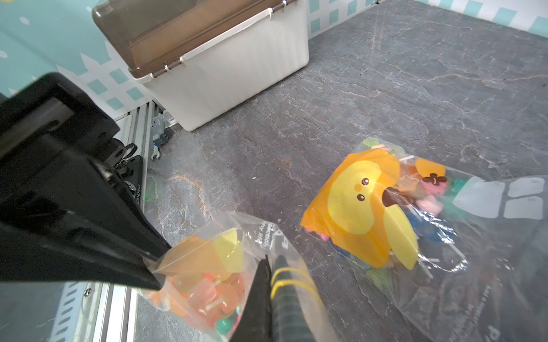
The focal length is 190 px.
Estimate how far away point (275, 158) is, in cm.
32.2
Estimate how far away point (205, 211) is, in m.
0.302
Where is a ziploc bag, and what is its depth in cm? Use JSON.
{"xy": [444, 235], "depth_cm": 16.9}
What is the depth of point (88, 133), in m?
0.105
